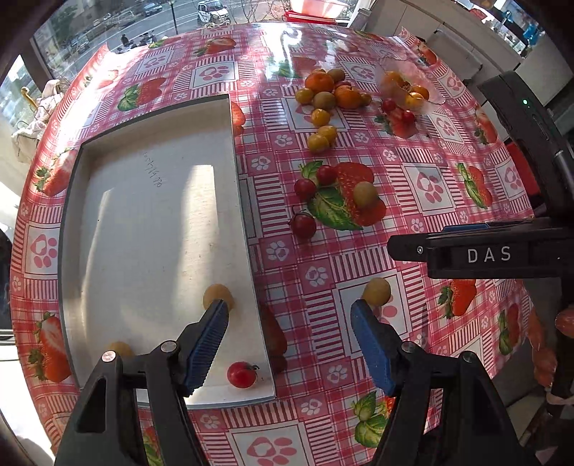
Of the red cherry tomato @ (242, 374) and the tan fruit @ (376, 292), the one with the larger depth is the tan fruit.
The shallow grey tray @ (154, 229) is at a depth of 18.5cm.
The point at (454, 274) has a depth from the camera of 8.0cm.
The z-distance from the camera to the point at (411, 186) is 23.4cm.
